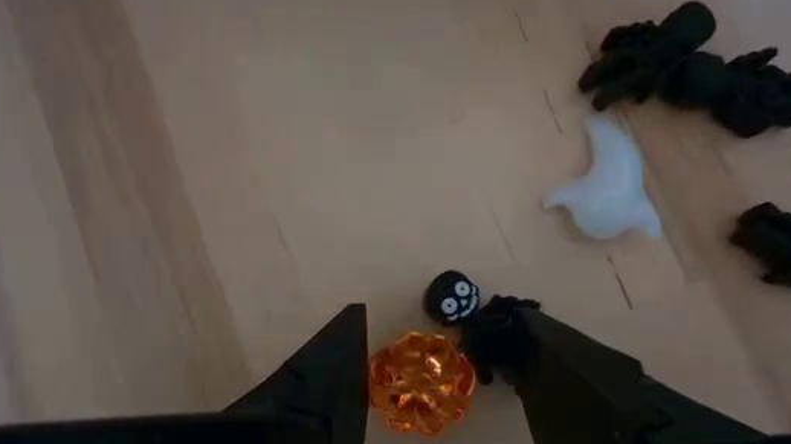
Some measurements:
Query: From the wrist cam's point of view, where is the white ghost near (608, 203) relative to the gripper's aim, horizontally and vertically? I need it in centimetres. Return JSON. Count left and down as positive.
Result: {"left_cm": -3.1, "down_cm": -2.7}
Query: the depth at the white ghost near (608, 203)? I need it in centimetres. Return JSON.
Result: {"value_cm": 11.1}
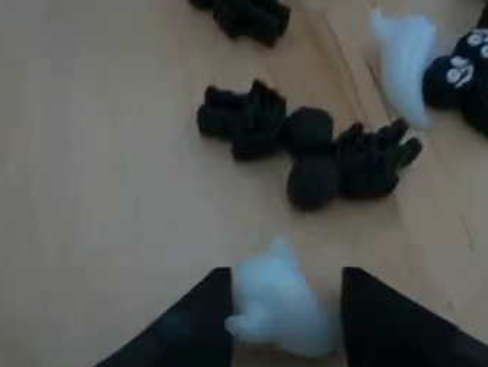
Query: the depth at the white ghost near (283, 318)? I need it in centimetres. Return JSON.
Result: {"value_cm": 9.2}
